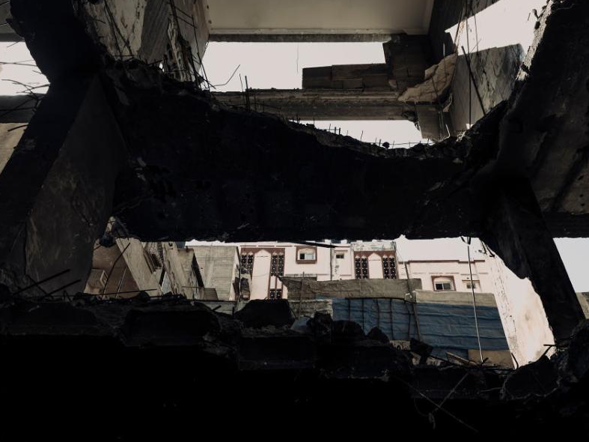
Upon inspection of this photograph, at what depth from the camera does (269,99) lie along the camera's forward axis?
1094cm

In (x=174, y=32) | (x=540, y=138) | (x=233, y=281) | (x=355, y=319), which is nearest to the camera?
(x=540, y=138)

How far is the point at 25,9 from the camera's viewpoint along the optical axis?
3953mm

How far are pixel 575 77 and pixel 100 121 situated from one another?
16.0ft

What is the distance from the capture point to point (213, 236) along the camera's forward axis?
6158mm

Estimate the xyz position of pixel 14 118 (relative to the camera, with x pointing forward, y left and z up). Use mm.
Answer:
(10705, 6296, 2302)

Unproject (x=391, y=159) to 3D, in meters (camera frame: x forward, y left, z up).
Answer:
(5.24, -1.11, 0.70)

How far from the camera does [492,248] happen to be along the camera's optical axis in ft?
20.1

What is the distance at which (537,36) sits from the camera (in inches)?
182

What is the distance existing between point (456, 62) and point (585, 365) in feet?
26.2

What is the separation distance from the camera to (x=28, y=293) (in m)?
3.35

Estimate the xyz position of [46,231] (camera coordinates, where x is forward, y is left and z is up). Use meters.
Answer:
(3.67, 1.92, -0.08)

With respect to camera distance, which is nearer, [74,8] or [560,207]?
[74,8]

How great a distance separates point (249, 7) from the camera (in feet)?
40.6

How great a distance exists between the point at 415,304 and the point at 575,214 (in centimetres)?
1012

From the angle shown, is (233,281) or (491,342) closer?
(491,342)

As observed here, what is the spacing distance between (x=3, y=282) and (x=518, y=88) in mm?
5059

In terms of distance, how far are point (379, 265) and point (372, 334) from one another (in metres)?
46.3

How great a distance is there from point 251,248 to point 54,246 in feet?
156

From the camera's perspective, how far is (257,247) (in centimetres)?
5120

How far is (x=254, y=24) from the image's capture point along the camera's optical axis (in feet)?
42.1

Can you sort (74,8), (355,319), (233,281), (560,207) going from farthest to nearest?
(233,281) > (355,319) > (560,207) > (74,8)

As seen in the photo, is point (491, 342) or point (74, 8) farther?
point (491, 342)
